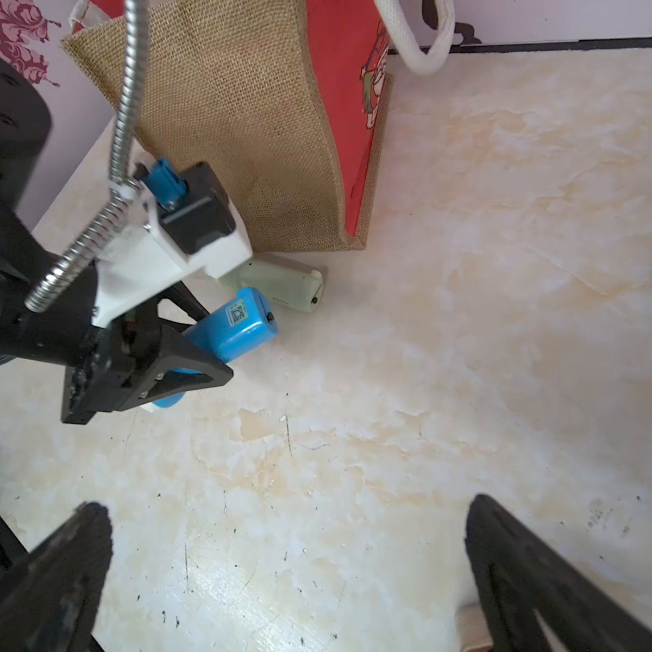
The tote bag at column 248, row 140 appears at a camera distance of 31 cm.
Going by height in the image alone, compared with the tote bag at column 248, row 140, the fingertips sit lower.
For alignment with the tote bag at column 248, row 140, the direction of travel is left.
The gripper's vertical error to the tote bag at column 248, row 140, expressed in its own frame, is 7 cm up.
